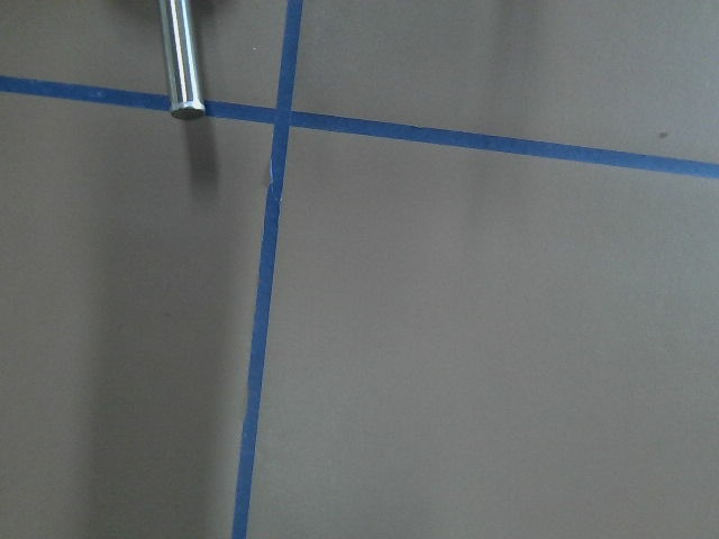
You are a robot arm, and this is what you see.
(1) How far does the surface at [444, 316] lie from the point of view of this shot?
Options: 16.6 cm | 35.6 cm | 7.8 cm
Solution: 35.6 cm
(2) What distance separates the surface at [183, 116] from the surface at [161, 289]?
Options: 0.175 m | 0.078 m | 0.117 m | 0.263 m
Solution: 0.117 m
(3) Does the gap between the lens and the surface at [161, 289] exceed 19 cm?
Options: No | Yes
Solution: Yes
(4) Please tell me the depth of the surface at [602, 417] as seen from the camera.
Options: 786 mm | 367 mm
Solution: 367 mm
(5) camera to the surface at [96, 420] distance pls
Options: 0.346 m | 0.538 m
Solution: 0.346 m
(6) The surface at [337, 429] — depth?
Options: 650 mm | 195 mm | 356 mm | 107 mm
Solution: 356 mm
